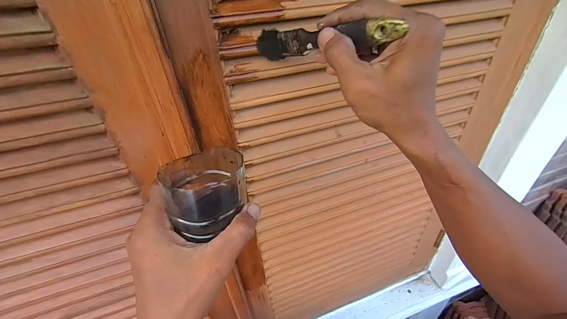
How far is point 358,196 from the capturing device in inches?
20.01

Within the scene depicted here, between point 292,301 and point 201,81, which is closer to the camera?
point 201,81

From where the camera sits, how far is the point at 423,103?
7.14 inches

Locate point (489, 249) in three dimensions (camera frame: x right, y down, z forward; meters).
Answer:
(0.188, 0.082, 0.219)

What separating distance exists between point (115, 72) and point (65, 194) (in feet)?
0.585

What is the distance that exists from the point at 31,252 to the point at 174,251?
307 mm

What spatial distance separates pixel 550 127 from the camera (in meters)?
0.564

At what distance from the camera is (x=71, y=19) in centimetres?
22.1

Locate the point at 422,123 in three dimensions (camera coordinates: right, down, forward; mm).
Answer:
(109, -29, 190)

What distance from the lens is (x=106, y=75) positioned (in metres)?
0.252

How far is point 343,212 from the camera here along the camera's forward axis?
52.7cm

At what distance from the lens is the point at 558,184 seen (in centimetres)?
76.2

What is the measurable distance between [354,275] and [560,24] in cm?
68.5

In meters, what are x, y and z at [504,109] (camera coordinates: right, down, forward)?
(0.468, -0.107, 0.511)

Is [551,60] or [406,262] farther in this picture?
[406,262]

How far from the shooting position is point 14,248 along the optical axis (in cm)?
32.2

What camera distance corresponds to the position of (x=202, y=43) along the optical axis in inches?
10.42

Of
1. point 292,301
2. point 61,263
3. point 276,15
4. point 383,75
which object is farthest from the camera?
point 292,301

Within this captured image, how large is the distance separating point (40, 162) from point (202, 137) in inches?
6.97

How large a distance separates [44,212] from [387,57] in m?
0.428

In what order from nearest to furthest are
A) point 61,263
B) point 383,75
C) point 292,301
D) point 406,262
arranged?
point 383,75 < point 61,263 < point 292,301 < point 406,262

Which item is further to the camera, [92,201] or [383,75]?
[92,201]

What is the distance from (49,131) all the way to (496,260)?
1.533 feet
